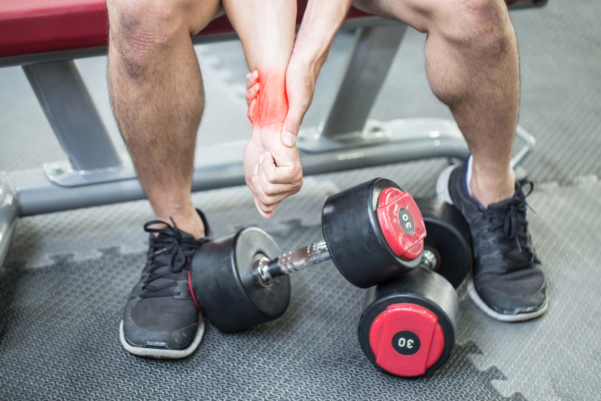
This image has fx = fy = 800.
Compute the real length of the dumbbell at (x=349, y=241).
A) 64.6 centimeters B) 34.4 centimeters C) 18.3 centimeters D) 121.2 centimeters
B
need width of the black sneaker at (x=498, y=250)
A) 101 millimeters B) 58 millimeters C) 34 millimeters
A
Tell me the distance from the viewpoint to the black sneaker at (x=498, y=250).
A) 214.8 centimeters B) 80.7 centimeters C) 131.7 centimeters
C
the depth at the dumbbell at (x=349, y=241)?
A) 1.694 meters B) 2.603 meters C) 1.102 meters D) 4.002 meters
C
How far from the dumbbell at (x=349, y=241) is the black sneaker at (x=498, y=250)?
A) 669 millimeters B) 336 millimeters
B
